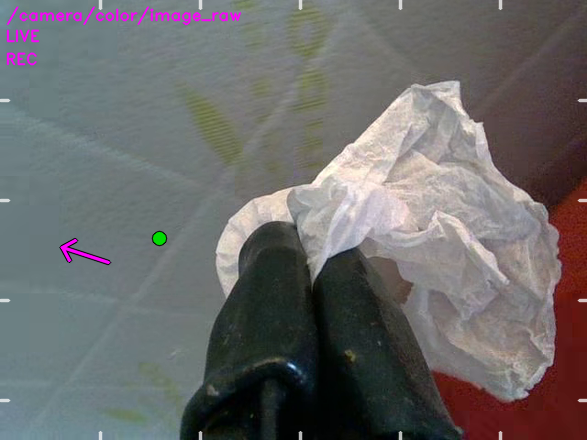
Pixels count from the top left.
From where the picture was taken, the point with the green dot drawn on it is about 20.6 centimetres away.
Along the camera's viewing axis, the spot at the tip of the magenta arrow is 19.1 centimetres out.
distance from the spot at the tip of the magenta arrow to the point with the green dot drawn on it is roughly 4.7 centimetres
